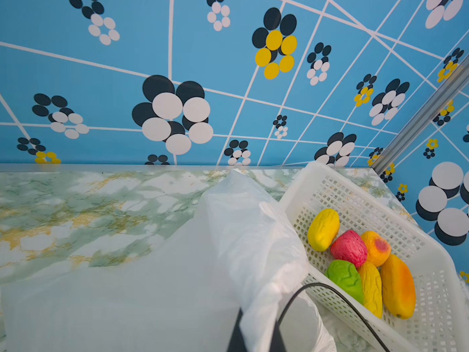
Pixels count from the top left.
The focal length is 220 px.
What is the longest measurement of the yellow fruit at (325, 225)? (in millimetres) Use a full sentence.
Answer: In the real world, the longest dimension of the yellow fruit at (325, 225) is about 96 millimetres.
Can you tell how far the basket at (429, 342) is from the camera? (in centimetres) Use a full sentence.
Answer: Measured from the camera, the basket at (429, 342) is 37.5 centimetres away.
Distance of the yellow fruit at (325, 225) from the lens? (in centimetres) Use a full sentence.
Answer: The yellow fruit at (325, 225) lies at roughly 47.0 centimetres from the camera.
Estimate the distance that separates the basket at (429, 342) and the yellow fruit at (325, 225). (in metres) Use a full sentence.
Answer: The real-world distance between the basket at (429, 342) and the yellow fruit at (325, 225) is approximately 0.239 metres.
